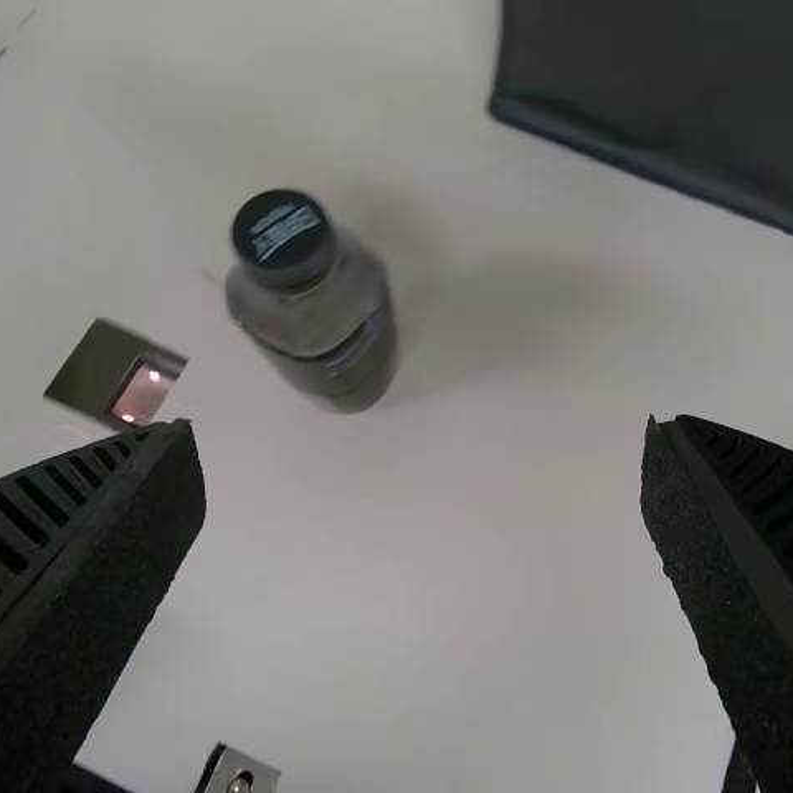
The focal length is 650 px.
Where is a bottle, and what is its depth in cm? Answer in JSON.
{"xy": [309, 296], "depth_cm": 27.0}
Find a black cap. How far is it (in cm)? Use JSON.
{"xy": [280, 232], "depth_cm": 25.3}
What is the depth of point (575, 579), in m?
0.374
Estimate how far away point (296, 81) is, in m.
0.474
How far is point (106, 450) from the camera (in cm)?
9.9
